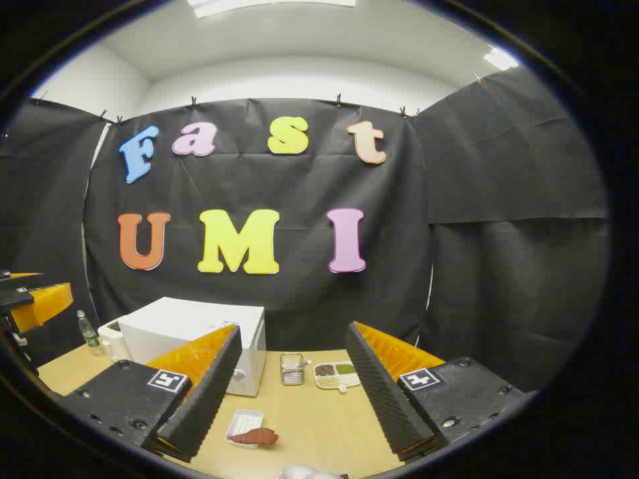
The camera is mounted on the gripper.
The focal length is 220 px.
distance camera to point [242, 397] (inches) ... 17.2
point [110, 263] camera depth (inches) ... 27.6
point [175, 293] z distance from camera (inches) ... 31.4
